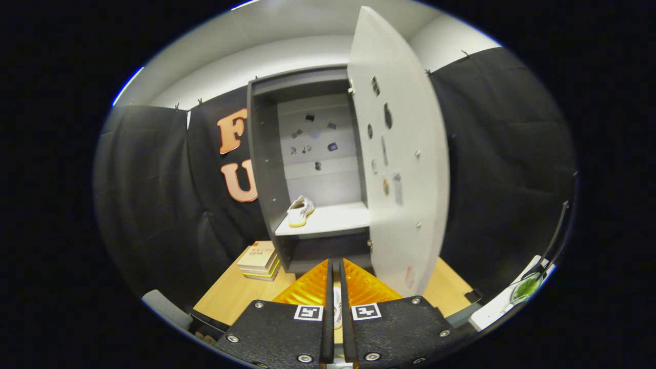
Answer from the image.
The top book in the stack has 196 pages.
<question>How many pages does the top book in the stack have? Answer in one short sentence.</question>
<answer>The top book has 196 pages.</answer>
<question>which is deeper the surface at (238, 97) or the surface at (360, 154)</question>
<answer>The surface at (238, 97)</answer>
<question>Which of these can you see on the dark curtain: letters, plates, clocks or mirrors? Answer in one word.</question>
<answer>Letters</answer>
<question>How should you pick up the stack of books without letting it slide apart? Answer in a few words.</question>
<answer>Grip it firmly and keep it level</answer>
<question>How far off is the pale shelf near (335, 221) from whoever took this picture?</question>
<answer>0.572 m</answer>
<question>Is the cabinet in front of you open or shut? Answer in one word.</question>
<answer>Open</answer>
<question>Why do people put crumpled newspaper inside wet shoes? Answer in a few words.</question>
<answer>To soak up the moisture</answer>
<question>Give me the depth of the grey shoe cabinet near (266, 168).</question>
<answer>0.559 m</answer>
